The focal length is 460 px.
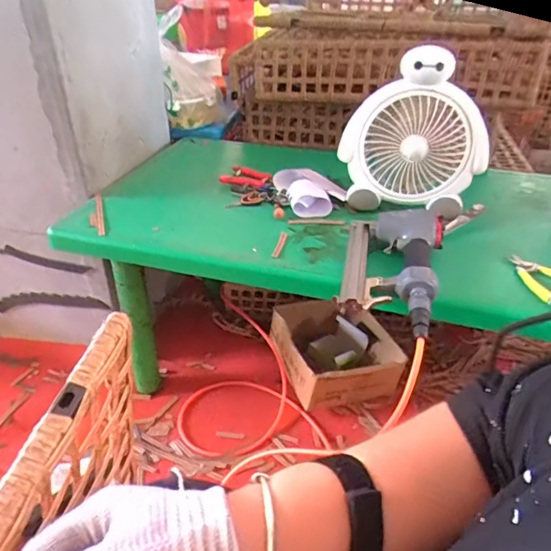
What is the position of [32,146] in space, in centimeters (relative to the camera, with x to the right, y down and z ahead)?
(-48.3, -25.7, 91.3)

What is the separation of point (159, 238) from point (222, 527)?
61.7cm

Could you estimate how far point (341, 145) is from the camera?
90.2 centimetres

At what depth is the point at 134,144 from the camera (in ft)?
3.564

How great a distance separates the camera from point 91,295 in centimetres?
109.7

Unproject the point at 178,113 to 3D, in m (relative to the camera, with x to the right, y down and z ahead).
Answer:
(-0.252, -0.422, 1.197)

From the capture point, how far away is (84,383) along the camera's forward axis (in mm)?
343

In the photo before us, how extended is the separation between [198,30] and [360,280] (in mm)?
1493

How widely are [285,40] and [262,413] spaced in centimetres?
85.0

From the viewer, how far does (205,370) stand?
3.858 feet

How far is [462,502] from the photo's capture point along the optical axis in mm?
285

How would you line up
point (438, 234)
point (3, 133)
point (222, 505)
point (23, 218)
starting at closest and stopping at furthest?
point (222, 505)
point (438, 234)
point (3, 133)
point (23, 218)

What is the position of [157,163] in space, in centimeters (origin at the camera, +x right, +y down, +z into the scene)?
(-25.7, -24.5, 100.6)

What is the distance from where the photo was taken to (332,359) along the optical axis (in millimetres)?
1112

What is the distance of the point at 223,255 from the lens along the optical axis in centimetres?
74.7

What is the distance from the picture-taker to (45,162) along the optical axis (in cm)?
92.2

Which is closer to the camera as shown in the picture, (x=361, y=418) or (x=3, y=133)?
(x=3, y=133)

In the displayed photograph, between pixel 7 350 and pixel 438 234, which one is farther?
pixel 7 350

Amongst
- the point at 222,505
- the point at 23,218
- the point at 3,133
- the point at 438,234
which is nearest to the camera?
the point at 222,505

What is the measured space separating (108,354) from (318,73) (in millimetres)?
851

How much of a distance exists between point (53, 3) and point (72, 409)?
2.404ft

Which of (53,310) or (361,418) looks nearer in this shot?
(361,418)

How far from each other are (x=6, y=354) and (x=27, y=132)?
0.650 metres
